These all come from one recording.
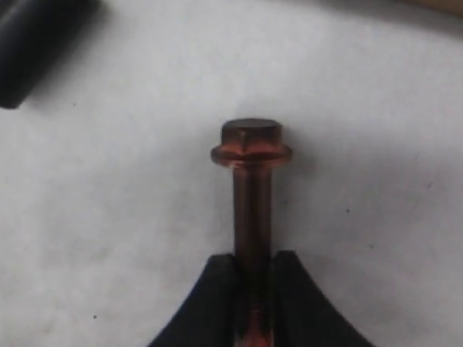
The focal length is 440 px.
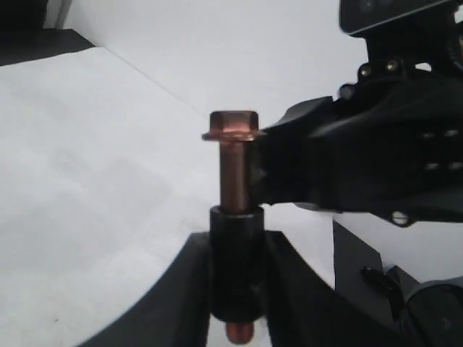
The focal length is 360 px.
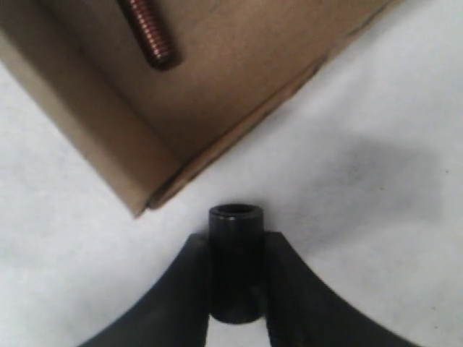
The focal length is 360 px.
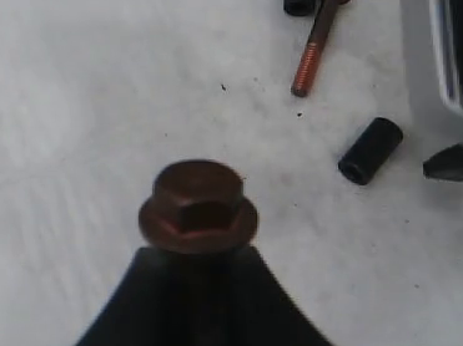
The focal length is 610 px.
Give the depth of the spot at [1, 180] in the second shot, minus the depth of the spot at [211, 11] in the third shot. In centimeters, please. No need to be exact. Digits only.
25
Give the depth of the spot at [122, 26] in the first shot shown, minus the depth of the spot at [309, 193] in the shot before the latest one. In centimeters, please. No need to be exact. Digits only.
-2
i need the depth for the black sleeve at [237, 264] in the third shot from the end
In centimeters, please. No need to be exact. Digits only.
11
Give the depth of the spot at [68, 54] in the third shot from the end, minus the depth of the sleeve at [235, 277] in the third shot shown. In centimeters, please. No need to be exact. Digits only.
52
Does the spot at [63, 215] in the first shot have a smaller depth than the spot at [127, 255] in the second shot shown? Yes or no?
Yes
